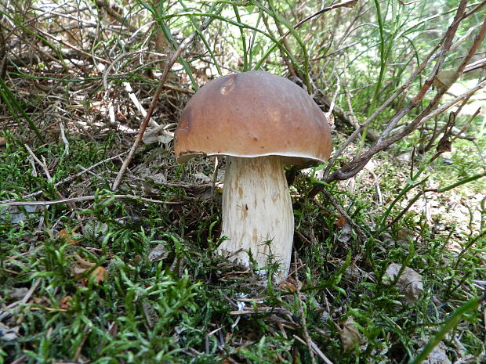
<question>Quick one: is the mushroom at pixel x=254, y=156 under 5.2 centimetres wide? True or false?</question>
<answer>False</answer>
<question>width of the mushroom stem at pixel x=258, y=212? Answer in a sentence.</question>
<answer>A gripper closing on the mushroom stem at pixel x=258, y=212 needs an opening of about 4.8 centimetres.</answer>
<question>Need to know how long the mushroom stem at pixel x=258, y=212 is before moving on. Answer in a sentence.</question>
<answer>Measured end to end, the mushroom stem at pixel x=258, y=212 is approximately 8.7 centimetres.</answer>
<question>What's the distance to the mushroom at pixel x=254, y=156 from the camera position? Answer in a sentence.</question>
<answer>As far as I can tell, the mushroom at pixel x=254, y=156 is 22.2 centimetres from the camera.</answer>
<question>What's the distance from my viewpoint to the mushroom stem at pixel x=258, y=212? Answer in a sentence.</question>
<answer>Seen from the camera, the mushroom stem at pixel x=258, y=212 lies at a depth of 26.2 centimetres.</answer>
